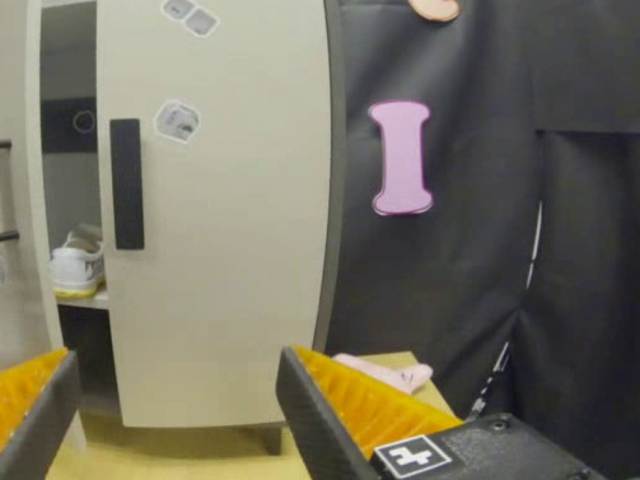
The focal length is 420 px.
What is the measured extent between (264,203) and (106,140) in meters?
0.185

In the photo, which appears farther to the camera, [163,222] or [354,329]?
[354,329]

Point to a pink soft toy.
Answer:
[386, 372]

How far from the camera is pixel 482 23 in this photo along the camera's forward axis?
923 millimetres

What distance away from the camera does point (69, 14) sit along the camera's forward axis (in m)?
0.387

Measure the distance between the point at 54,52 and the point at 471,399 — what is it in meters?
1.650

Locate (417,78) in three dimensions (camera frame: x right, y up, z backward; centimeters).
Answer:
(28.3, 44.6, -96.2)

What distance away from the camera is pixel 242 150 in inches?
16.19

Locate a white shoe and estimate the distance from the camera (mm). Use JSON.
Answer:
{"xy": [78, 262], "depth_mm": 452}

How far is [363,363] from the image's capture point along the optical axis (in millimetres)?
839

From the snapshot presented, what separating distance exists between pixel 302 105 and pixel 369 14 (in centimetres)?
71.0

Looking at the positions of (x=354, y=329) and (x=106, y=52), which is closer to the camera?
(x=106, y=52)

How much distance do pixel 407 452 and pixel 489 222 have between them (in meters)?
1.104

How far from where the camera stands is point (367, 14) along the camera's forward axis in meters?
0.908

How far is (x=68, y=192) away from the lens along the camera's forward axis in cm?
65.5

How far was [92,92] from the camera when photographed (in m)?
0.610

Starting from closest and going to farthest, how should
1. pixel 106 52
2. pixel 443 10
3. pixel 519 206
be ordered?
pixel 106 52 < pixel 443 10 < pixel 519 206

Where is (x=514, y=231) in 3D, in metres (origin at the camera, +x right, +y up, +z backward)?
(0.579, 0.011, -1.092)

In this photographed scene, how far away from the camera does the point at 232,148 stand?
16.01 inches
